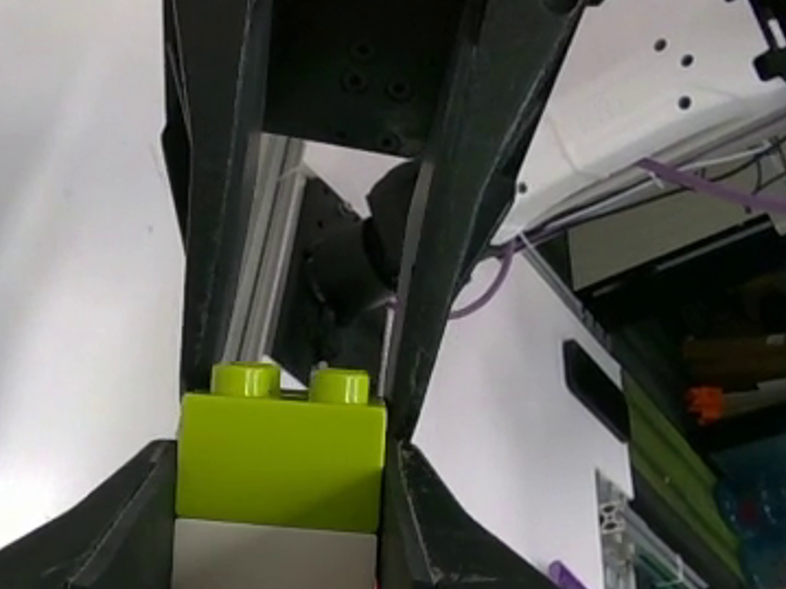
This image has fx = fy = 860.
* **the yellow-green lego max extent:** 3.2 cm
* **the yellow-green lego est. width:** 2.0 cm
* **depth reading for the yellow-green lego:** 13.4 cm
